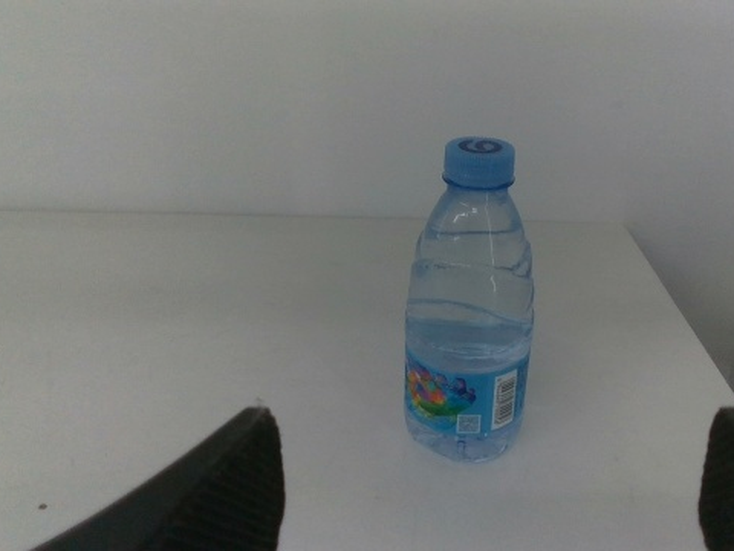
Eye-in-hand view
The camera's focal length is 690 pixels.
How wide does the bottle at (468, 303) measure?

6.1 centimeters

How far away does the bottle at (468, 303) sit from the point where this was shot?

32.5 centimeters

